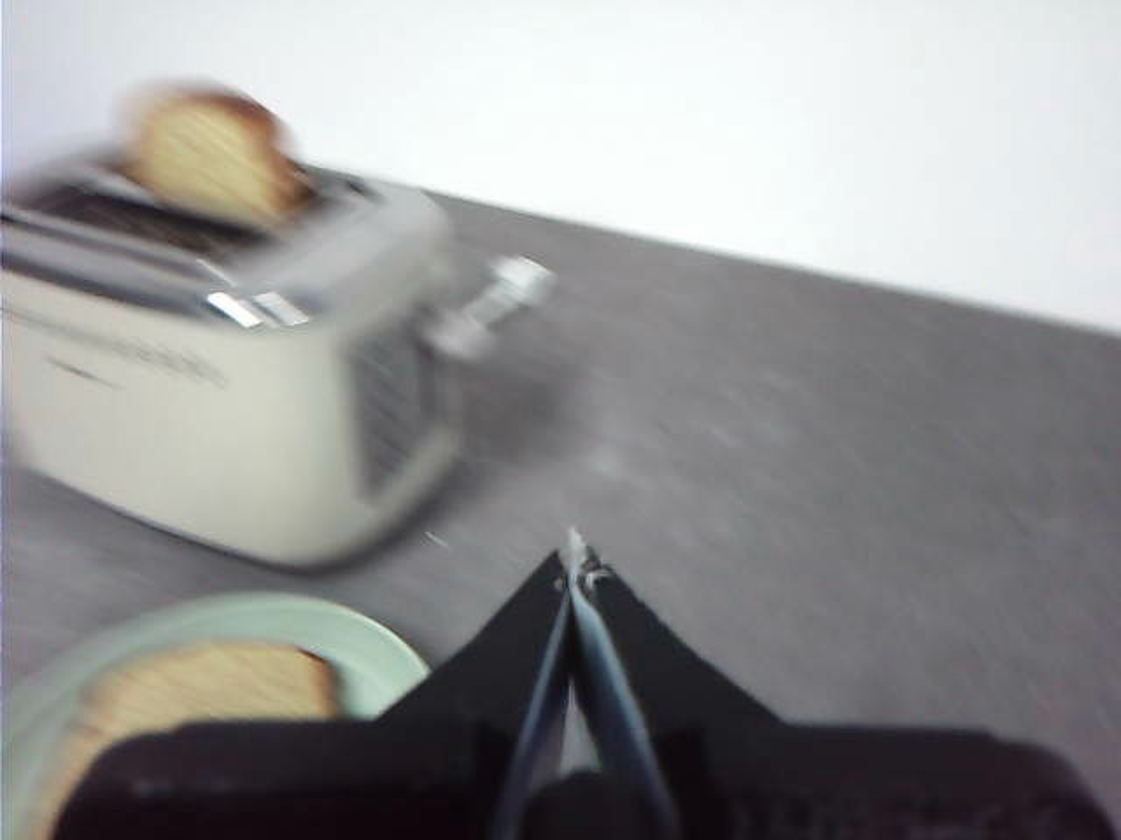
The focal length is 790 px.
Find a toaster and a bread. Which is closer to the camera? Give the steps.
Toaster: pixel (242, 385), depth: about 35.2 cm
Bread: pixel (207, 156), depth: about 41.7 cm
Compare the depths: 35.2 < 41.7
Answer: toaster
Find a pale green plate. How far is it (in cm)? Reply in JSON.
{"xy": [375, 664], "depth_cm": 38.8}
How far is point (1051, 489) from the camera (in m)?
0.525
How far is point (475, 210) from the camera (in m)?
0.856
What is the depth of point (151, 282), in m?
0.344
